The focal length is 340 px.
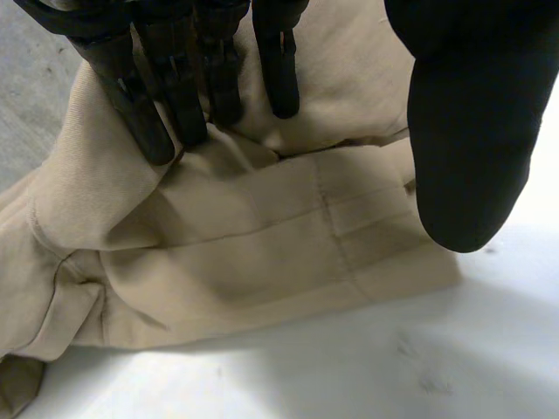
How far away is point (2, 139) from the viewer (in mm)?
551

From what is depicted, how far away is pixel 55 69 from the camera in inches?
23.01

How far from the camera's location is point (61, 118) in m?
0.602

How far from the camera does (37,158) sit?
1.924 feet

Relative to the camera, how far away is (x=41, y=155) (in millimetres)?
590
